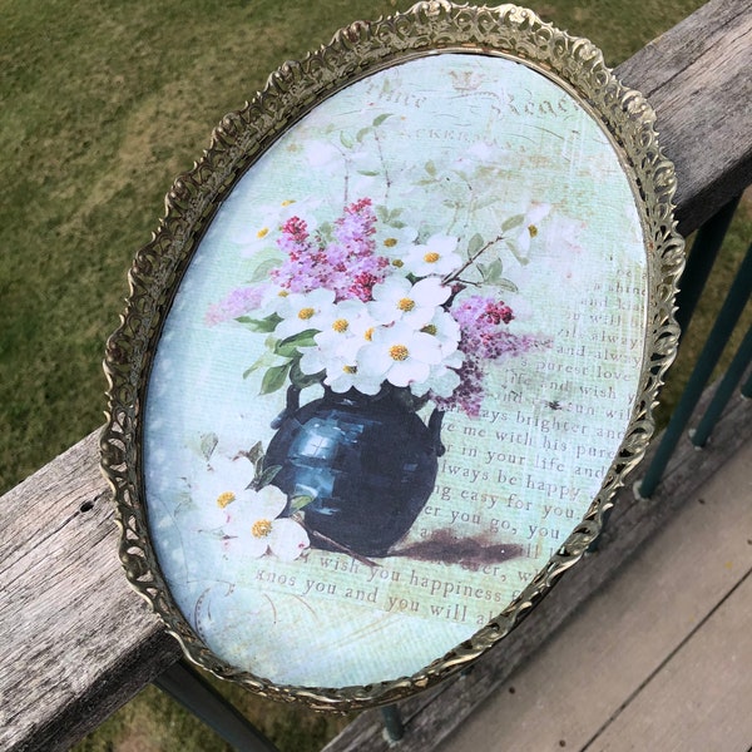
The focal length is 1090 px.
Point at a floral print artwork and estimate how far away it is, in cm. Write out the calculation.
Location: (395, 374)
Opposite edges: (260, 674), (530, 68)
Apparent span = √((530 − 260)² + (674 − 68)²) = 663 px
Actual span ≈ 34.0 cm
Depth = focal length × actual span / apparent span = 1090 × 34.0 / 663 = 55.9 cm
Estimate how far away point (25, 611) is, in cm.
53.9
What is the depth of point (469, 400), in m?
0.55
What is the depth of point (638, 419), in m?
0.53
